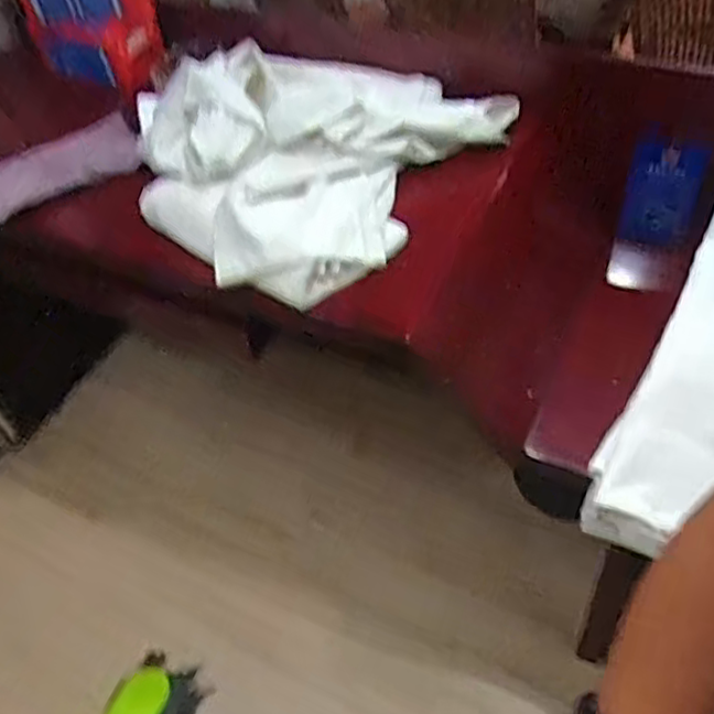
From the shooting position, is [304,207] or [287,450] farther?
[287,450]

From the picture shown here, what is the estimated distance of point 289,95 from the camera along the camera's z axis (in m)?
1.20

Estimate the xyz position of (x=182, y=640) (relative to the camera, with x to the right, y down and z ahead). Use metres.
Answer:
(-0.342, 0.555, 1.477)

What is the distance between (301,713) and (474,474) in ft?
1.85

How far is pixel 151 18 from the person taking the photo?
1407 mm

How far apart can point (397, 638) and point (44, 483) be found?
916 mm

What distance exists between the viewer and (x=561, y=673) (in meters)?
1.36

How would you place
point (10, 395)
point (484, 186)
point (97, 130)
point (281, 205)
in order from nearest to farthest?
point (281, 205), point (484, 186), point (97, 130), point (10, 395)

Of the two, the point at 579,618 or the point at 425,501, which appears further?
the point at 425,501

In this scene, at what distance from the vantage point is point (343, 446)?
5.385ft

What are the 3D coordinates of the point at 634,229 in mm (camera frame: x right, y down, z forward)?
(469, -215, 1278)

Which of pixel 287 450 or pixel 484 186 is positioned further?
pixel 287 450

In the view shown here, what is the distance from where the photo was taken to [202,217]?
1.06m

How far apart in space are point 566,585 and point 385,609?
35.2cm

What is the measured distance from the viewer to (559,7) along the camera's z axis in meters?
1.59

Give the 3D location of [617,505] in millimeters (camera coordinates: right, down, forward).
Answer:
(280, 159, 812)

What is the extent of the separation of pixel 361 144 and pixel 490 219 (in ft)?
0.77

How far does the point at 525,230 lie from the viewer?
1.22m

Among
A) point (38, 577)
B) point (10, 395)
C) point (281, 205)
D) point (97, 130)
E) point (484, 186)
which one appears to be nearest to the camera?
point (281, 205)

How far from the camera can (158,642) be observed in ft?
4.88

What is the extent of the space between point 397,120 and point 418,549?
86.4 centimetres

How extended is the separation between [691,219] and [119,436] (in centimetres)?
129.3

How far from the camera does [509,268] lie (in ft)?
4.08
